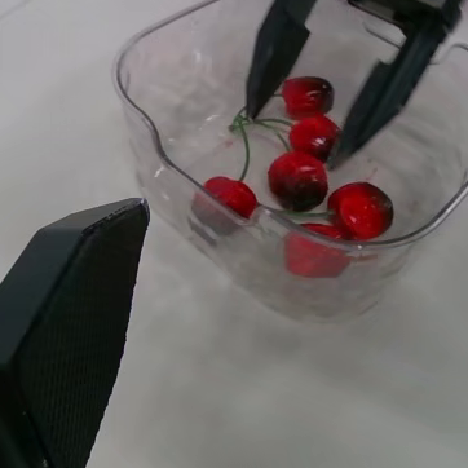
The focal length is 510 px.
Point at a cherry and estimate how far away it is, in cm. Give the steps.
Pixel: (297, 182)
Edge pixels: (285, 153), (311, 207)
Apparent span = √((311 − 285)² + (207 − 153)²) = 60 px
Physical span ≈ 3.0 cm
Distance from the camera = focal length × physical span / apparent span = 510 × 3.0 / 60 = 25.5 cm
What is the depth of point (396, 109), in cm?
22.3
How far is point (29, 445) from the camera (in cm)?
6.0
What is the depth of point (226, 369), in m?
0.206
